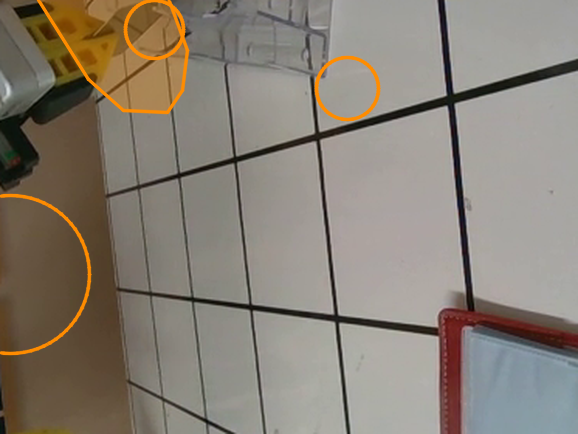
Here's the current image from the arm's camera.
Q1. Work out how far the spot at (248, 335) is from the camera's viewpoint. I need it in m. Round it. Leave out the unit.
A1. 0.43

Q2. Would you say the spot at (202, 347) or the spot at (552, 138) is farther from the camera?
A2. spot at (202, 347)

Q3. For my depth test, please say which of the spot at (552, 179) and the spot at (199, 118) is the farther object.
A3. spot at (199, 118)

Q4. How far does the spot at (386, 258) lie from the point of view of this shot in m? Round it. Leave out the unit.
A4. 0.29

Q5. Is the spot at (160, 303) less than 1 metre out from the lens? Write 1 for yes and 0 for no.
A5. 1

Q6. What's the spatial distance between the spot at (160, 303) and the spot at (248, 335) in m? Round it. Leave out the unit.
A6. 0.17

